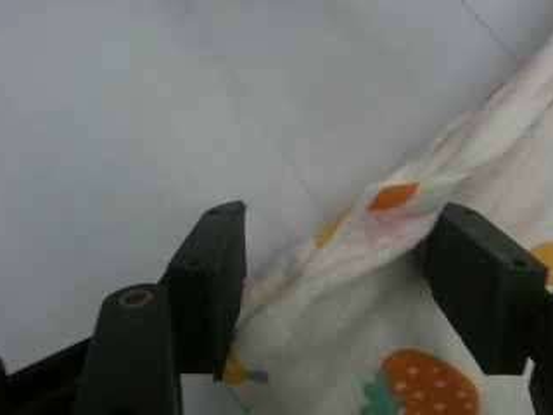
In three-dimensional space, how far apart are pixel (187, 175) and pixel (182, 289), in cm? 6.2 centimetres
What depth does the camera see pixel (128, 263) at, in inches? 4.5 inches
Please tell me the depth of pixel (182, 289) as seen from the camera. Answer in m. 0.067 metres
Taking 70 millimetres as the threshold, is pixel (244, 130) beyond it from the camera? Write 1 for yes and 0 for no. 1
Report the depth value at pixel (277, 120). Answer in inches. 5.0 inches
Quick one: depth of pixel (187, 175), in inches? 4.8 inches
